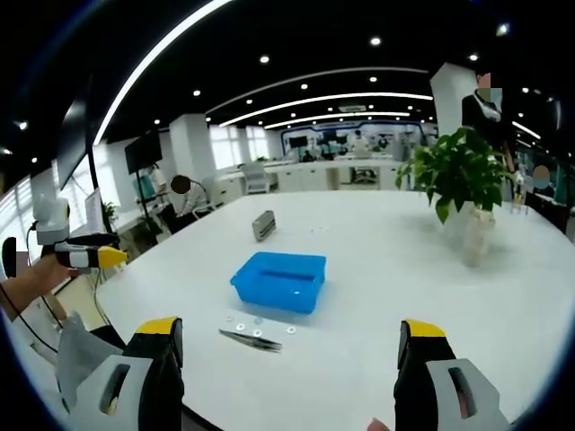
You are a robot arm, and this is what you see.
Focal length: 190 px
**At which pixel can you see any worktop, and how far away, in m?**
(377, 270), 0.39 meters

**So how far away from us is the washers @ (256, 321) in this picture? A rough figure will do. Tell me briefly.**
Close to 0.31 meters.

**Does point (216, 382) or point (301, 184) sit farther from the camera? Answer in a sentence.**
The more distant is point (301, 184).

